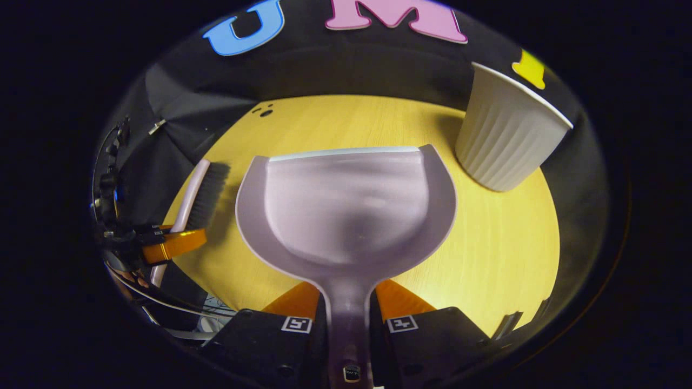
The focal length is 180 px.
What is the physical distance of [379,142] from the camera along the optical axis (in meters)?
0.314

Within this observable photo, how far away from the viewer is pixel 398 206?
0.535 feet

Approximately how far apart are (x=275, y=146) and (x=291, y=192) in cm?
22.5

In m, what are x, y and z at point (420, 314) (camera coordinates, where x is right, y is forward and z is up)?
(0.039, 0.065, -0.069)

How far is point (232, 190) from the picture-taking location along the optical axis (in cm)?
28.9

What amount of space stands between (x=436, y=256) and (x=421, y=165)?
13.6 centimetres

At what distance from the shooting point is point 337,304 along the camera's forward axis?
0.096 meters

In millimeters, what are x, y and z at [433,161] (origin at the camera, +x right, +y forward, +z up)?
(88, 156, 43)

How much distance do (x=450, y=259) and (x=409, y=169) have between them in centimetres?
14.8

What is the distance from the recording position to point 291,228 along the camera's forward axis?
16.2 centimetres

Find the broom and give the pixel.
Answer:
(197,197)

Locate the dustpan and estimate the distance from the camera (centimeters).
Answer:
(346, 210), 16.7 centimeters

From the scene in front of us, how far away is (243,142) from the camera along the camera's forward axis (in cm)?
36.8

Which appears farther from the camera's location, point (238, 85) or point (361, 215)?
point (238, 85)

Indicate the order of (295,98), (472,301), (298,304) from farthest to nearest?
1. (295,98)
2. (472,301)
3. (298,304)

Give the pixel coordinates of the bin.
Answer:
(505, 134)

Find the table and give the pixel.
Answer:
[503, 248]

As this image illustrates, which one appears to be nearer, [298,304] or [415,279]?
[298,304]

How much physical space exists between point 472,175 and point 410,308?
0.913 ft

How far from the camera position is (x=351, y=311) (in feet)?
0.295

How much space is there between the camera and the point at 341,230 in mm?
160
